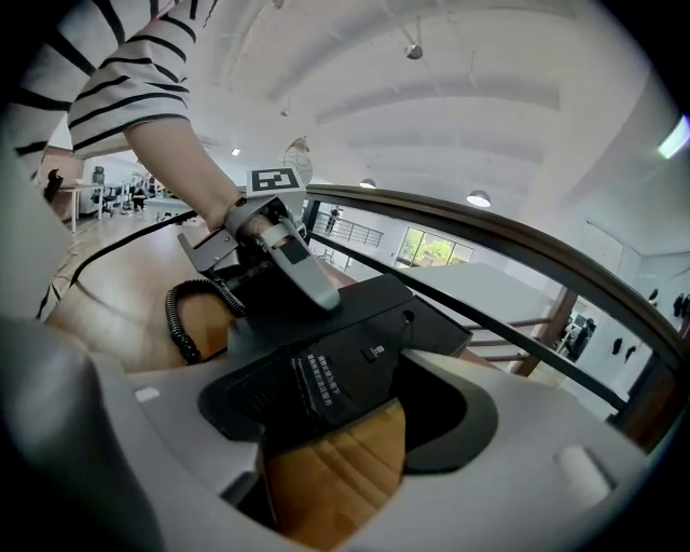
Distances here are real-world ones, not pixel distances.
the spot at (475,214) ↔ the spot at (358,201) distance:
37.7 cm.
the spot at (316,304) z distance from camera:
13.5 cm.
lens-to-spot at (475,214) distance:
31.1 cm.
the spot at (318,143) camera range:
463.1 cm.
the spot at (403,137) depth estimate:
335.5 cm.
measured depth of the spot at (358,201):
56.0 cm.
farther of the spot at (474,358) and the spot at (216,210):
The spot at (474,358).
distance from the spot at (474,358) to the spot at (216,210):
49.3 cm.
